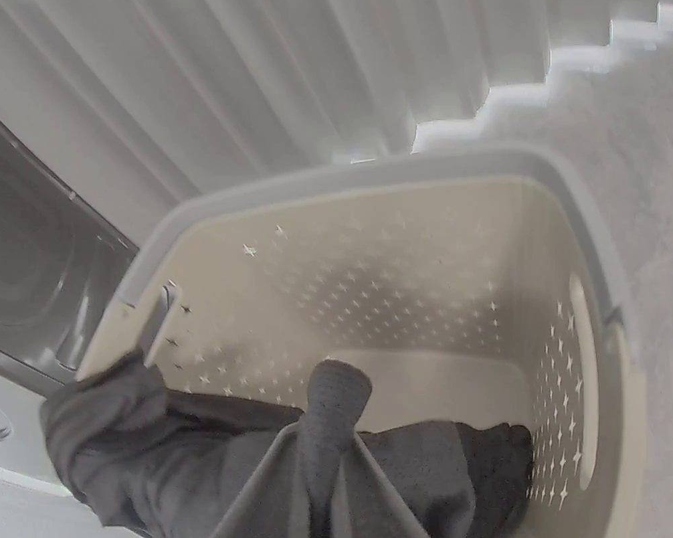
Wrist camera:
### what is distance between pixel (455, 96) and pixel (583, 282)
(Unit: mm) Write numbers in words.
six hundred seventy-five millimetres

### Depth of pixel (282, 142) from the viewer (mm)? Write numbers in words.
six hundred ninety-two millimetres

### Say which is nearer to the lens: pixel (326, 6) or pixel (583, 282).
pixel (583, 282)

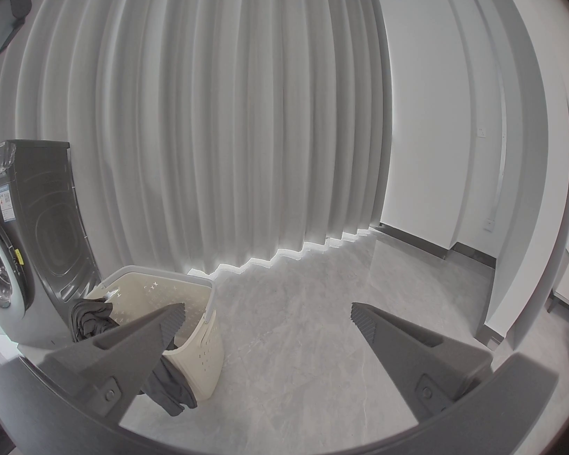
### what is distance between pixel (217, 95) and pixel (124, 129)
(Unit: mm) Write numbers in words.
four hundred eighty-one millimetres

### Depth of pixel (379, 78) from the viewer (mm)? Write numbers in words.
one thousand one hundred sixty-seven millimetres

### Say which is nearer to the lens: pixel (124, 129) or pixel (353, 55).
pixel (124, 129)

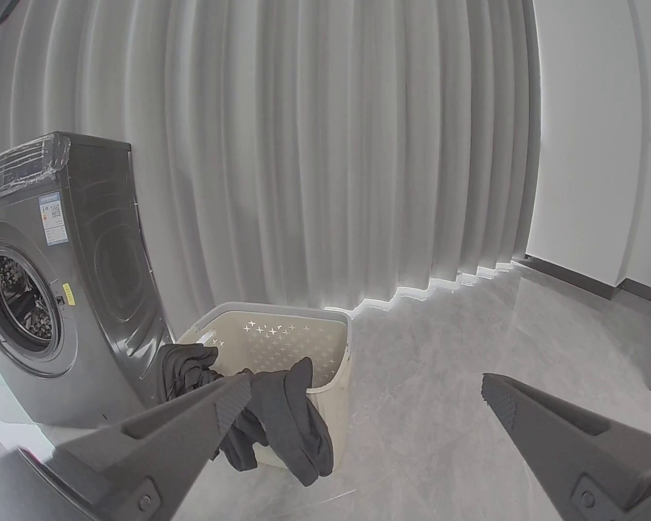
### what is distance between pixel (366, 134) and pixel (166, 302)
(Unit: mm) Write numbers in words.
one thousand sixty-eight millimetres

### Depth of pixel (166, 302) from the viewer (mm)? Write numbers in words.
nine hundred forty millimetres

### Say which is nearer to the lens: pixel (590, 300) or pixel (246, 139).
pixel (246, 139)

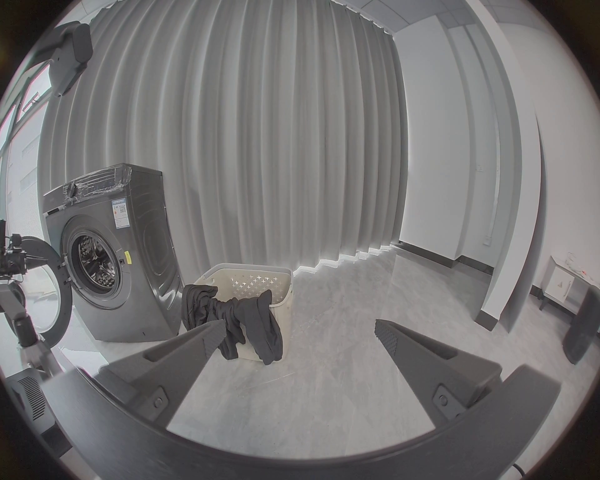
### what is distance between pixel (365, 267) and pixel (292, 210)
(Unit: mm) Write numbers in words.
eight hundred fifty-two millimetres

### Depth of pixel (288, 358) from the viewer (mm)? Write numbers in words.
six hundred nine millimetres

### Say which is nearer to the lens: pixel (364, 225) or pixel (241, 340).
pixel (241, 340)

